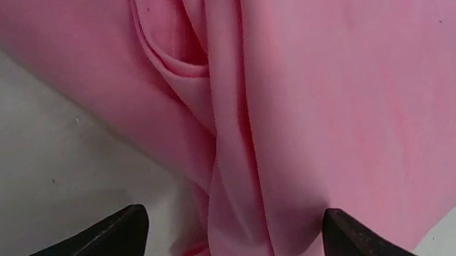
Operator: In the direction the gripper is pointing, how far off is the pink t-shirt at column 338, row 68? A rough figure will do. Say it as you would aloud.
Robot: forty-three millimetres
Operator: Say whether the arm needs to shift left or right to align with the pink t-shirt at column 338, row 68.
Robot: right
